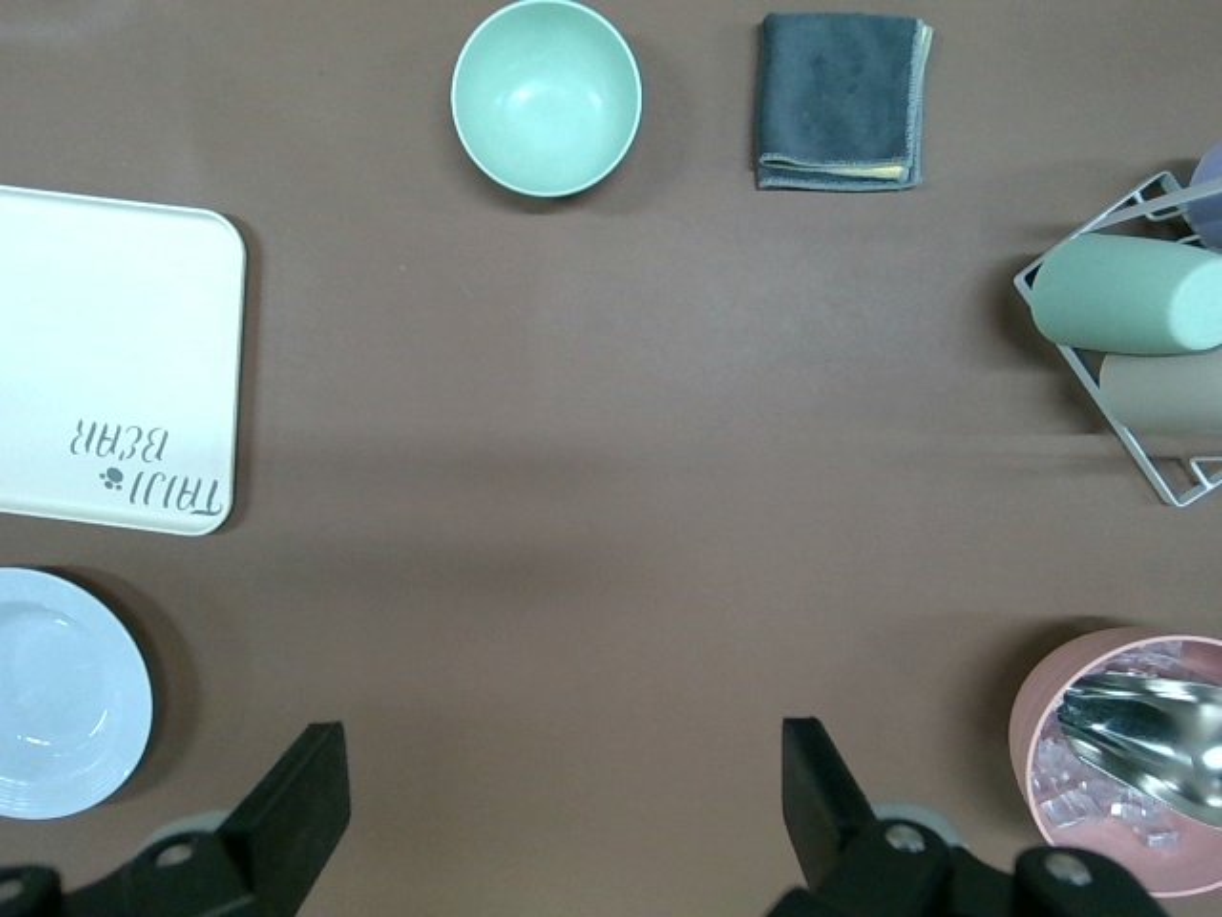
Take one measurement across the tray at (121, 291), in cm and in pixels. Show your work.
Physical size: about 26.6 cm
Edges: (107, 524), (124, 202)
Apparent size = sqrt((124 - 107)^2 + (524 - 202)^2) = 322 px
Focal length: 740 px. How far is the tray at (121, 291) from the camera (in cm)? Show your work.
Distance = focal length * physical size / apparent size = 740 * 26.6 / 322 = 61.1 cm
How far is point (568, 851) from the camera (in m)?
0.646
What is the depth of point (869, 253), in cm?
57.3
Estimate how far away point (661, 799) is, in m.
0.636
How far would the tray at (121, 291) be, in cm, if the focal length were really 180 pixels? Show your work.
Distance = focal length * physical size / apparent size = 180 * 26.6 / 322 = 14.9 cm
